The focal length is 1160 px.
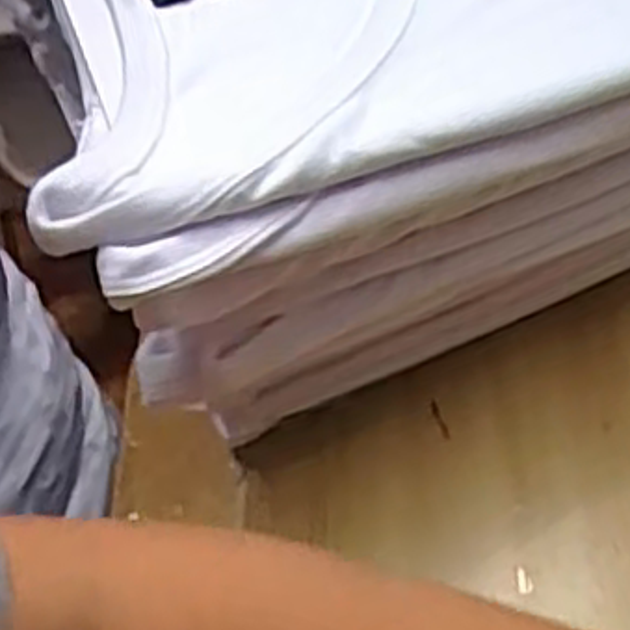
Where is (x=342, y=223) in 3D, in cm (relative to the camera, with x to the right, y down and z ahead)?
(0.9, -2.9, 37.1)

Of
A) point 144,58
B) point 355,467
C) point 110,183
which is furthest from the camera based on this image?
point 355,467

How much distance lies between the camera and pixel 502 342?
48.5 cm

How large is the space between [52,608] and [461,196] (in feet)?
0.61

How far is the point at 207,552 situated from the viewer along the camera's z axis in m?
0.30

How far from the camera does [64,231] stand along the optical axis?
13.61 inches

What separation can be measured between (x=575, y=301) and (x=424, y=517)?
12.1cm

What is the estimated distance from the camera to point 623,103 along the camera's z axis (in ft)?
1.27

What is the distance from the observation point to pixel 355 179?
37.0 centimetres

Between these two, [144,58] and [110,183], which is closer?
[110,183]

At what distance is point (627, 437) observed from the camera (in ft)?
1.46

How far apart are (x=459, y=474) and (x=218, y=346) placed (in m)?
0.11

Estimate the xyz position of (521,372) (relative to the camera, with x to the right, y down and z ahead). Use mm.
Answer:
(85, 23, 474)

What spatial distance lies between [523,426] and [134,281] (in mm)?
177

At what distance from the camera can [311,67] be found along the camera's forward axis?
1.289 feet

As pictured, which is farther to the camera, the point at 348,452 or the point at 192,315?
the point at 348,452

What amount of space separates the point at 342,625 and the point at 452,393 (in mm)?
187

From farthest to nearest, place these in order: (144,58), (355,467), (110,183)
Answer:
(355,467) → (144,58) → (110,183)

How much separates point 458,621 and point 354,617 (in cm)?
2.7

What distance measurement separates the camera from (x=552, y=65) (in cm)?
37.9

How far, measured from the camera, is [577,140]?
0.39 metres

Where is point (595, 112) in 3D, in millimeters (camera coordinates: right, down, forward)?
(95, -69, 384)
